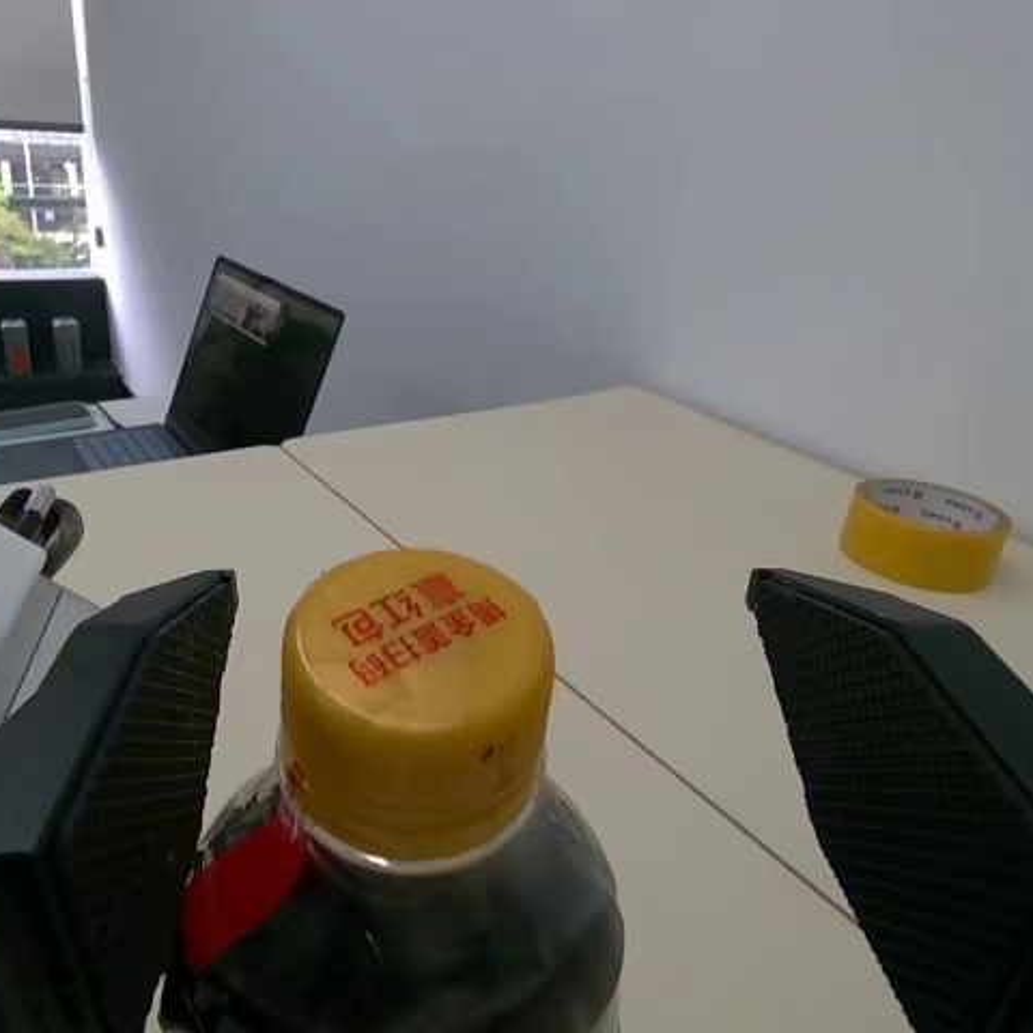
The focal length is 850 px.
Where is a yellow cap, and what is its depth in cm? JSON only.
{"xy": [420, 668], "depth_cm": 7.8}
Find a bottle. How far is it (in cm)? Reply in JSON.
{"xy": [401, 876], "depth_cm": 8.2}
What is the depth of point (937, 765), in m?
0.069
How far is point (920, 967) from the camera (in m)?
0.072
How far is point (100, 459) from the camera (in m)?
0.933
